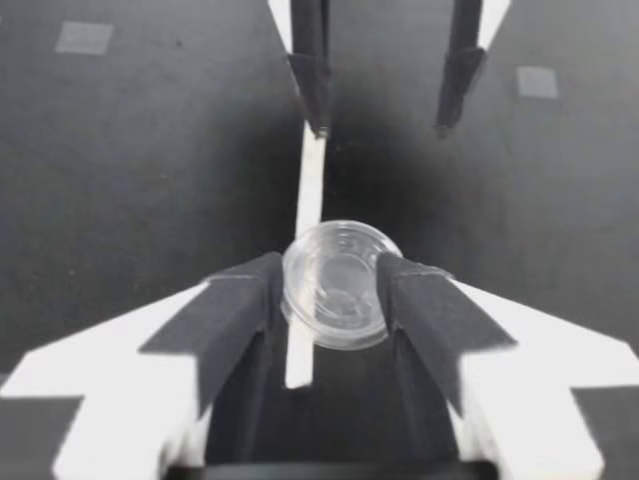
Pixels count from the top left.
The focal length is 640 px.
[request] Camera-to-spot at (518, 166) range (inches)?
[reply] approx. 11.1 inches
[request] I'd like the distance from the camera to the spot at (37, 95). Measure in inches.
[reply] approx. 10.9 inches
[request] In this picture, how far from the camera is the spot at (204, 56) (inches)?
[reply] approx. 11.6 inches
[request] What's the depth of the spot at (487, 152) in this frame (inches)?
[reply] approx. 11.2 inches
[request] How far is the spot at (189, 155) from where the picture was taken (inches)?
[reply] approx. 10.6 inches
